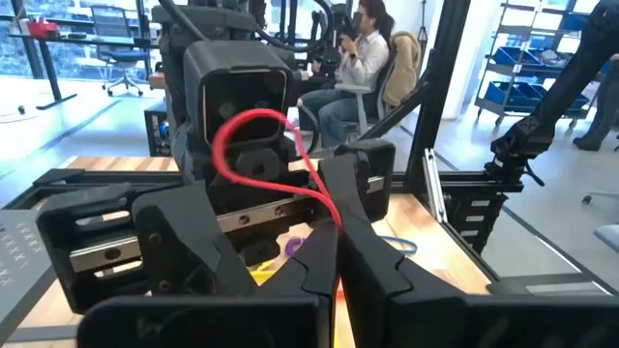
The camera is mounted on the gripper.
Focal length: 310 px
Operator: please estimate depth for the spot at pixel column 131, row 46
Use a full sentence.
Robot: From the viewpoint of this photo, the spot at pixel column 131, row 46 is 353.5 centimeters away.
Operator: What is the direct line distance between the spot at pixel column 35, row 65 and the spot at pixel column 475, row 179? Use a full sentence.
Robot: The spot at pixel column 35, row 65 and the spot at pixel column 475, row 179 sit about 498.0 centimeters from each other.
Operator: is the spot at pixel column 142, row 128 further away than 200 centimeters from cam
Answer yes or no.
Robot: yes
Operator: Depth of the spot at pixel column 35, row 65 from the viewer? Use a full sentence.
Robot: From the lens, the spot at pixel column 35, row 65 is about 374.8 centimeters away.
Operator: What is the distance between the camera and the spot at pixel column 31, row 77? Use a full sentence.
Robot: From the viewpoint of this photo, the spot at pixel column 31, row 77 is 385.8 centimeters away.
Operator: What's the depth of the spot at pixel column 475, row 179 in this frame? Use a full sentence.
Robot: The z-distance from the camera to the spot at pixel column 475, row 179 is 74.2 centimeters.
